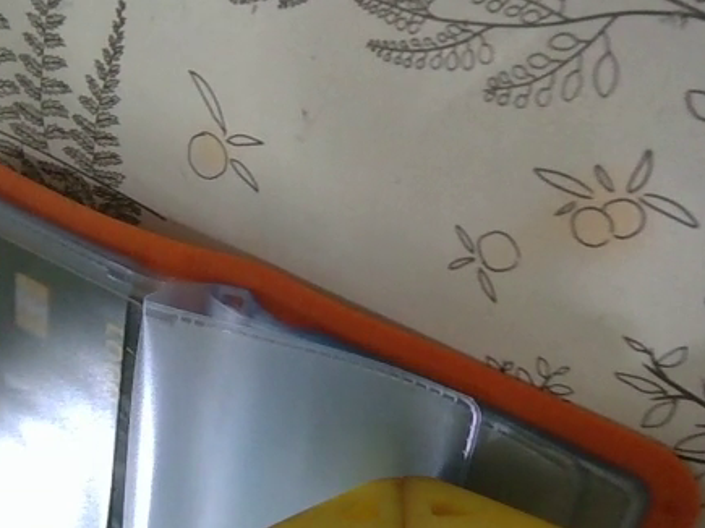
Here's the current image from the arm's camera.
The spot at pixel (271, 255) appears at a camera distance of 10.5 cm.
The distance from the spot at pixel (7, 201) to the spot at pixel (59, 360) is 3.2 cm.
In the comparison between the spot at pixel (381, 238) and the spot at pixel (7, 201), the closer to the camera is the spot at pixel (381, 238).
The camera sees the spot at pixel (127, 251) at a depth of 11.1 cm.
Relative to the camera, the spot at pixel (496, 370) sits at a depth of 8.8 cm.
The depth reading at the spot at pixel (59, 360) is 12.1 cm.
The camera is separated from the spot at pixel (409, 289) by 9.3 cm.
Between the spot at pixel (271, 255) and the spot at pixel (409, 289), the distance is 2.5 cm.
